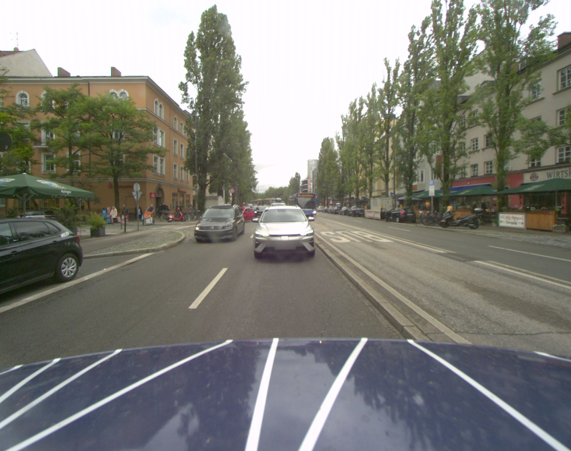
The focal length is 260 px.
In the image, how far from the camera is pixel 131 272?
6.95 m

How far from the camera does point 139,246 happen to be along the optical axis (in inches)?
418

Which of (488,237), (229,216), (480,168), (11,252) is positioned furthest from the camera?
(480,168)

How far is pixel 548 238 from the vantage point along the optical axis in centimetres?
1309

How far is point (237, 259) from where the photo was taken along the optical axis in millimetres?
8443

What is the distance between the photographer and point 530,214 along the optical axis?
54.5 ft

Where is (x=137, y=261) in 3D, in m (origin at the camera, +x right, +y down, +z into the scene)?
(-4.74, 1.12, 8.29)

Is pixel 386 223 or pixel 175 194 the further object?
pixel 175 194

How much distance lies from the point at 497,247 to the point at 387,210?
18989mm

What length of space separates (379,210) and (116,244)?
84.0 ft

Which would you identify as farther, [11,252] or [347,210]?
[347,210]

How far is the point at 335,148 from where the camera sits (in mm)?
76302

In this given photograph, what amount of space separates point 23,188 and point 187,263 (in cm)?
727

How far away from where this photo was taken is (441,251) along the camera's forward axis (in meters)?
9.41

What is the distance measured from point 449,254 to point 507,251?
2.96 meters

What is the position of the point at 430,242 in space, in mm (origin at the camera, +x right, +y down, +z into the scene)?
(6300, 721, 11808)

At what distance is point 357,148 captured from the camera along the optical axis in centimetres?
5188

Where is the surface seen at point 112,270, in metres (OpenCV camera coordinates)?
(-4.83, 1.22, 7.20)

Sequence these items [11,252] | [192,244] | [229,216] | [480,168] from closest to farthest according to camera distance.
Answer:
1. [11,252]
2. [192,244]
3. [229,216]
4. [480,168]

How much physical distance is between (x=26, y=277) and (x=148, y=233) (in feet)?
36.3

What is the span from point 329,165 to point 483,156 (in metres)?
50.1

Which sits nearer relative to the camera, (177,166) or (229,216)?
(229,216)

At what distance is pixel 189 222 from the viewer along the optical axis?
2588 centimetres
